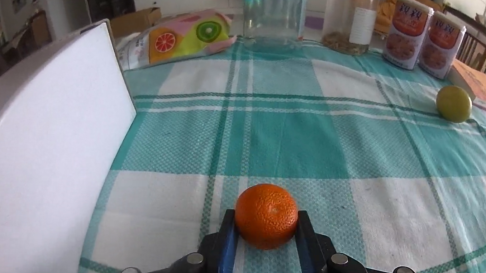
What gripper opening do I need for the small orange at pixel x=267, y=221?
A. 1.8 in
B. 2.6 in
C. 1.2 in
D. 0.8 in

C

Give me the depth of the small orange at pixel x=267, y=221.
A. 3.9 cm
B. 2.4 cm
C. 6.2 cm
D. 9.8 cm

D

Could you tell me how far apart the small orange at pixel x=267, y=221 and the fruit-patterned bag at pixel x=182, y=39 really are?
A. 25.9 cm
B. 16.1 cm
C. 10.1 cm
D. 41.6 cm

A

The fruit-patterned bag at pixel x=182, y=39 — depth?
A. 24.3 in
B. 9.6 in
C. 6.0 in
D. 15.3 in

B

